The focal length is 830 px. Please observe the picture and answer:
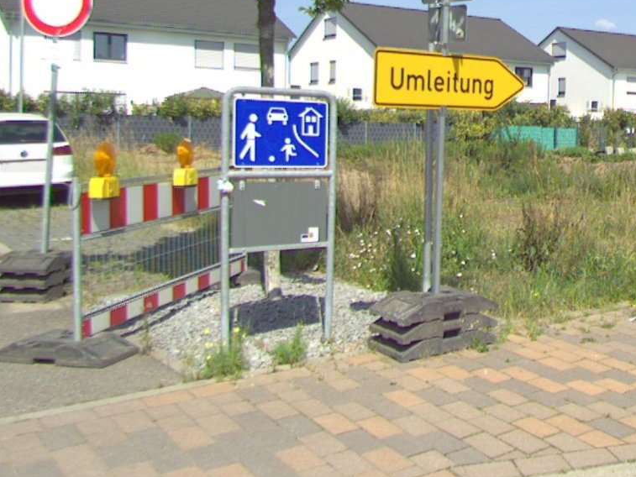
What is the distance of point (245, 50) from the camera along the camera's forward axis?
152ft

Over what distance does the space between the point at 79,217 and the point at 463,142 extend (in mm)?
32109

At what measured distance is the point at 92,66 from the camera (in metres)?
42.9

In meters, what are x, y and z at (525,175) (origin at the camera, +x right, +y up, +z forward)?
(8.39, 2.35, 33.06)

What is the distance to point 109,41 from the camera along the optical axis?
47913mm

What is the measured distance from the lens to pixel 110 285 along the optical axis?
7.97 meters

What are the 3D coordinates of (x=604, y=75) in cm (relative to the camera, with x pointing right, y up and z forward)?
(2100, 1144, 5839)

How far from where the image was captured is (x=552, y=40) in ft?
210

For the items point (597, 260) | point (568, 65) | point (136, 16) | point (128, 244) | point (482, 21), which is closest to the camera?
point (597, 260)

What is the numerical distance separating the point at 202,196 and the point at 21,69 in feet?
126

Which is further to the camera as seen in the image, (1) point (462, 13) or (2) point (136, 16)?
(1) point (462, 13)

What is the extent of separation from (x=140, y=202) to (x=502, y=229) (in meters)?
3.53

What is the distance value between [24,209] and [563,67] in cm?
5568

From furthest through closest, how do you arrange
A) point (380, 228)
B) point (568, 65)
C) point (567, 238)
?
point (568, 65), point (380, 228), point (567, 238)

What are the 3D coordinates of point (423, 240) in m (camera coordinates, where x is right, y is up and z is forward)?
(0.96, -0.03, 7.65)

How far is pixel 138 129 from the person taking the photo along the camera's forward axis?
103 feet

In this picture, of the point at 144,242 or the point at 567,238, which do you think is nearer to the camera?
the point at 567,238

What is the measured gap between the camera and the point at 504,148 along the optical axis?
35.5 m

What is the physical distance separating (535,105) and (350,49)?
42.3ft

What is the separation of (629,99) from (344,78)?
861 inches

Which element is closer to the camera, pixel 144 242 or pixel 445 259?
pixel 445 259

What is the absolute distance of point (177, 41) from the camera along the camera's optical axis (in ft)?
146

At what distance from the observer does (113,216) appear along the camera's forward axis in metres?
5.85
